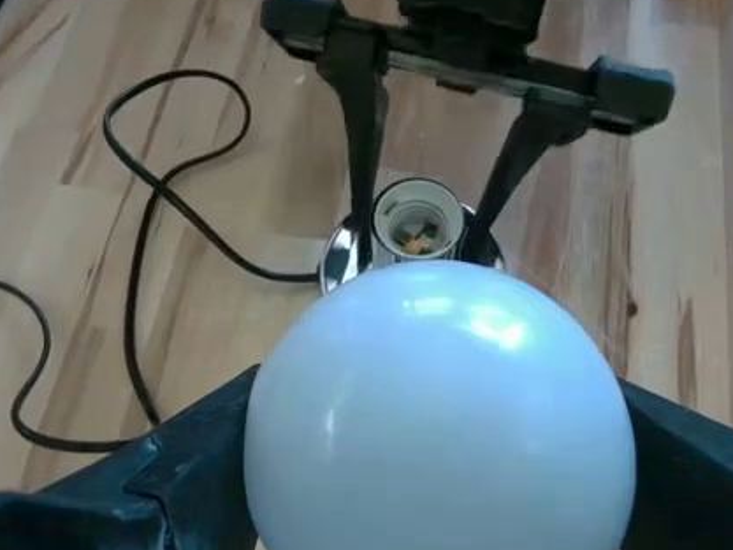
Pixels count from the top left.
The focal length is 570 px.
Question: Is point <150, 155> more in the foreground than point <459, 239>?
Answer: Nope.

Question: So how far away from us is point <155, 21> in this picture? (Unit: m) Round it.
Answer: About 0.39 meters.

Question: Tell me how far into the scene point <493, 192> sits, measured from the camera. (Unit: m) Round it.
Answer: About 0.25 meters.

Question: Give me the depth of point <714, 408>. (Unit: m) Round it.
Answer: About 0.28 meters.

